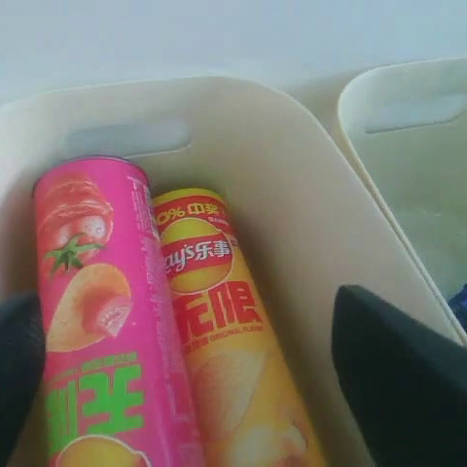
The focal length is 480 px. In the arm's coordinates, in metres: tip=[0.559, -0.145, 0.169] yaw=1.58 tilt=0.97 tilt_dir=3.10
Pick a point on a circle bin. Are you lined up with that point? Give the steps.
Circle bin: pixel (234, 136)
Spot straight below the gripper: (174, 425)
Gap right in the picture ≈ 0.029 m
Gap up in the picture ≈ 0.148 m
Picture right, in the arm's axes = (cos(yaw), sin(yaw)) = (cos(1.58), sin(1.58)) = (-0.009, 1.000)
Picture up, in the arm's axes = (-sin(yaw), cos(yaw)) = (-1.000, -0.009)
Move = gap right × picture right + gap up × picture up = 0.029 × (-0.009, 1.000) + 0.148 × (-1.000, -0.009) = (-0.148, 0.028) m
Goal = tip + move = (0.559, -0.145) + (-0.148, 0.028) = (0.411, -0.117) m
Distance to move = √((-0.148)² + 0.028²) = 0.151 m
Lined up (within 0.02 m)? 0.151 ≥ 0.02, so no
